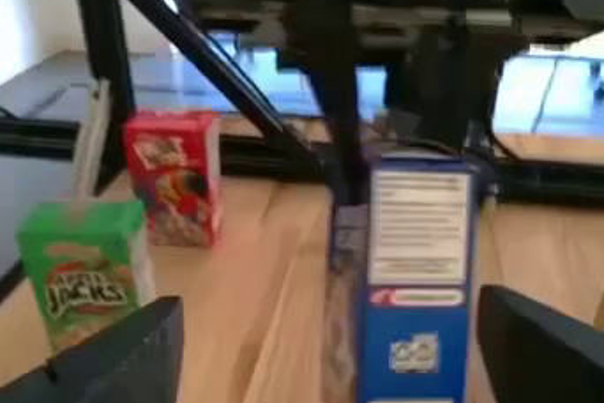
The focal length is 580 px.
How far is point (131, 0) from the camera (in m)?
0.587
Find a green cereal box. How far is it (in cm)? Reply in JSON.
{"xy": [85, 260], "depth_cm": 37.3}
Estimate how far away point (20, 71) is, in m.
3.435
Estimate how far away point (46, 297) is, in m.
0.392
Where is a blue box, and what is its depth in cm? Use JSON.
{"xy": [400, 244], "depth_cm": 21.2}
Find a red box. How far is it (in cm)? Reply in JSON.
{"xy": [168, 136], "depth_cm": 49.2}
